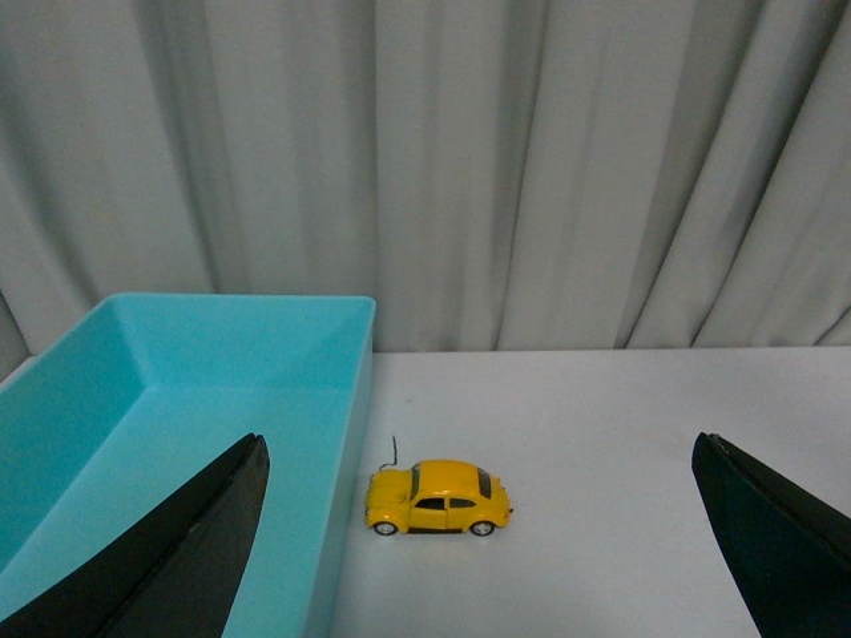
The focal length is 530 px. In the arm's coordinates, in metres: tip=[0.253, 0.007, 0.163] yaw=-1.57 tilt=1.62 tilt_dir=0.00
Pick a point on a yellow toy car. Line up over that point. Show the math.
Yellow toy car: pixel (439, 496)
Spot straight below the gripper: below the picture
Gap right in the picture ≈ 0.007 m
Gap up in the picture ≈ 0.189 m
Picture right, in the arm's axes = (cos(yaw), sin(yaw)) = (cos(-1.57), sin(-1.57)) = (0.001, -1.000)
Picture up, in the arm's axes = (-sin(yaw), cos(yaw)) = (1.000, 0.001)
Move = gap right * picture right + gap up * picture up = 0.007 * (0.001, -1.000) + 0.189 * (1.000, 0.001) = (0.189, -0.007) m
New position = tip + move = (0.253, 0.007) + (0.189, -0.007) = (0.442, 0.000) m
Distance to move = sqrt(0.189^2 + (-0.007)^2) = 0.189 m
Lined up already (within 0.02 m)? 0.189 >= 0.02, so no
